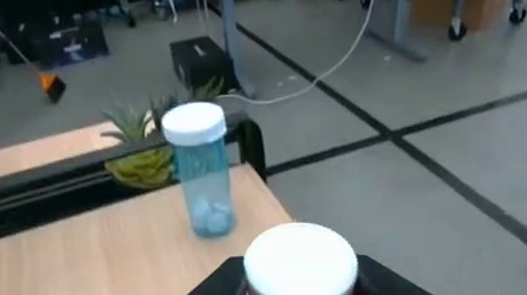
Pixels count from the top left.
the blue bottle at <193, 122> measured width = 23 mm
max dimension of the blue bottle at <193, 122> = 65 mm
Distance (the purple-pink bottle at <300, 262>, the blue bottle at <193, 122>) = 102 mm
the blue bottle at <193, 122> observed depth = 182 mm
